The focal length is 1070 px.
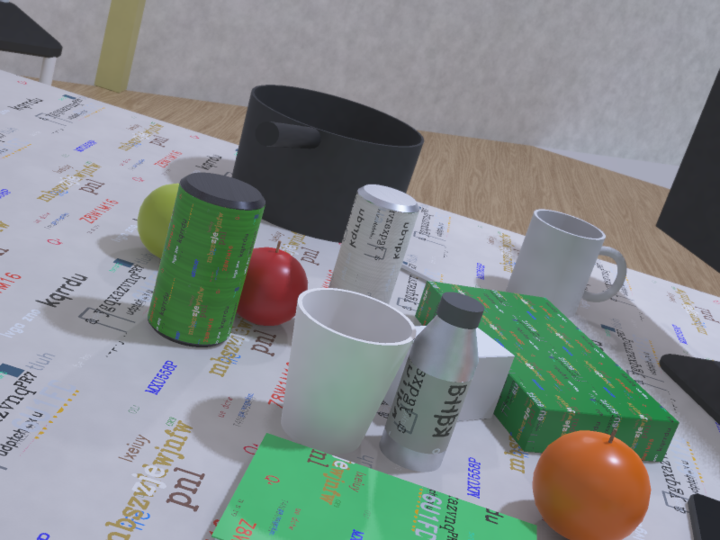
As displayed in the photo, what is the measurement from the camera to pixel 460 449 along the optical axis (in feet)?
2.595

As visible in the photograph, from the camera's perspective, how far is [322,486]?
2.177ft

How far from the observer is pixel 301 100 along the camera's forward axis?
4.170 feet

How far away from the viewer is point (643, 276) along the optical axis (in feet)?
4.498

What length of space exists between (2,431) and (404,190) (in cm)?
63.1

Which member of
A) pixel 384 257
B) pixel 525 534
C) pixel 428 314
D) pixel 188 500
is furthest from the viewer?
pixel 428 314

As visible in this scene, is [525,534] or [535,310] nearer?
[525,534]

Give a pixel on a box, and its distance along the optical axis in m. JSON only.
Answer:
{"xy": [559, 376], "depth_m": 0.873}

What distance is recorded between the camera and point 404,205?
855mm

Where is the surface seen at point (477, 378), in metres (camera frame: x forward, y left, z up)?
(0.821, -0.090, -0.083)

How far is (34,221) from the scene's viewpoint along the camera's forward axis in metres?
0.959

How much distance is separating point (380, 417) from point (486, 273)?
1.407ft

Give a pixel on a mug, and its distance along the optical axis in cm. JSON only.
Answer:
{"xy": [562, 261], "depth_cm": 110.4}

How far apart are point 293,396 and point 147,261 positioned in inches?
11.11

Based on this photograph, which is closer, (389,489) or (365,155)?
(389,489)

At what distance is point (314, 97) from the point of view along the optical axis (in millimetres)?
1276

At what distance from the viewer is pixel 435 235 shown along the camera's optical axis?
1275mm

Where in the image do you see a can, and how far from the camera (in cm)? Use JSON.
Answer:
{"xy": [205, 259], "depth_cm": 79.0}

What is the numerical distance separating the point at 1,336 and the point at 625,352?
0.623 meters

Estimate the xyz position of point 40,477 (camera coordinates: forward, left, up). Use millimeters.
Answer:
(612, 183, -119)
